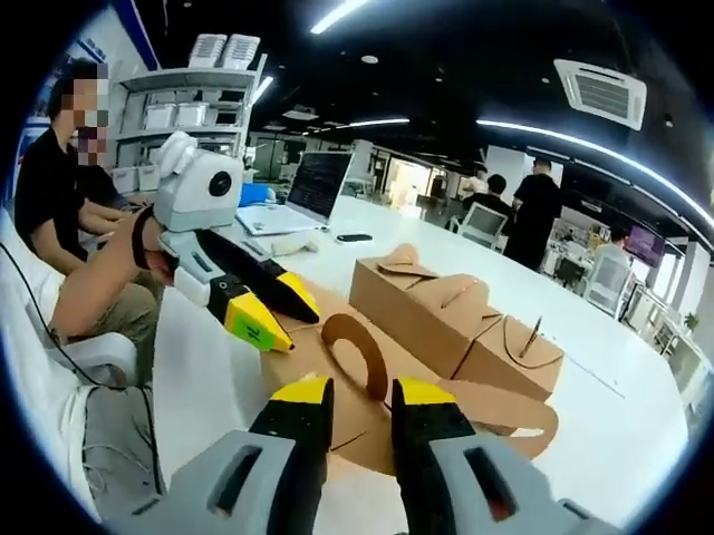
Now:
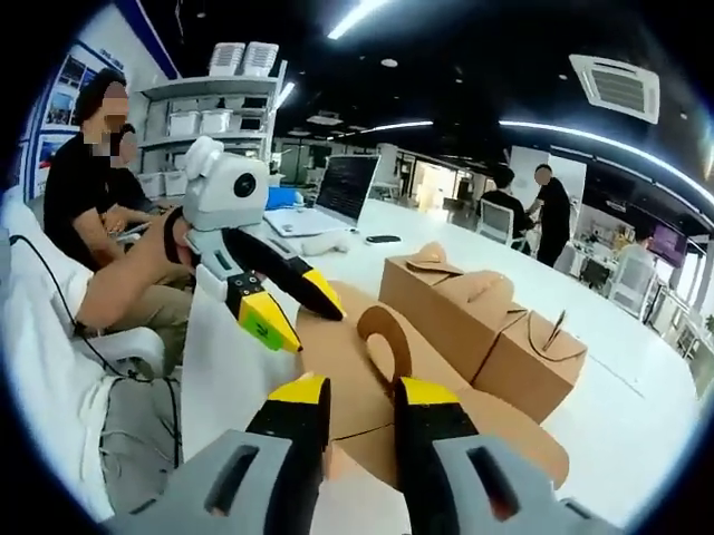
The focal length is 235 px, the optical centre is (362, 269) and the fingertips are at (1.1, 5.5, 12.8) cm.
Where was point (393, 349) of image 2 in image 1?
[365, 355]
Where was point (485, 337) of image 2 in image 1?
[459, 344]
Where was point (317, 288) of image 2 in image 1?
[292, 290]
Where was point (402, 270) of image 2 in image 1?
[372, 273]
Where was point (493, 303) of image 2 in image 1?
[467, 308]
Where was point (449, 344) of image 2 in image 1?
[421, 350]
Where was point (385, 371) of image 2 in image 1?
[356, 377]
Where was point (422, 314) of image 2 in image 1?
[392, 319]
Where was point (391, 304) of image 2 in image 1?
[359, 309]
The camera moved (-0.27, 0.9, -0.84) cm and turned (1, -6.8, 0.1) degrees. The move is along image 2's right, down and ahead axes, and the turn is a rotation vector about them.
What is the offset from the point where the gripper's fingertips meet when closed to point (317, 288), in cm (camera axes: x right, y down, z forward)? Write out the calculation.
Same point in image 1: (292, 290)
Lens distortion: too large to triangulate
Depth by eye ≈ 19.0 cm
Right of the camera = (x - centre x) * depth / focal length = (317 - 362) * 19.0 / 235 = -3.6 cm
Down from the camera = (y - centre y) * depth / focal length = (288 - 269) * 19.0 / 235 = 1.5 cm
Offset = (right, down, depth) - fingertips = (-3.6, 1.5, 19.0) - (1.1, 5.5, 12.8) = (-4.7, -4.0, 6.2) cm
Is that point where the fingertips would close? no
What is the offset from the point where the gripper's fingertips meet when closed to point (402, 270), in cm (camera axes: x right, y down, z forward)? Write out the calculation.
Same point in image 1: (372, 273)
Lens distortion: small
Without the rotation = (372, 273) rotated by (-1, 6.8, -0.1) degrees = (400, 277)
Parallax in y = 277 - 270 = 7 px, too small to triangulate
Depth by eye ≈ 30.7 cm
Right of the camera = (x - centre x) * depth / focal length = (402 - 362) * 30.7 / 235 = 5.2 cm
Down from the camera = (y - centre y) * depth / focal length = (270 - 269) * 30.7 / 235 = 0.1 cm
Offset = (right, down, depth) - fingertips = (5.2, 0.1, 30.7) - (1.1, 5.5, 12.8) = (4.1, -5.4, 17.9) cm
Is that point where the fingertips would close? no
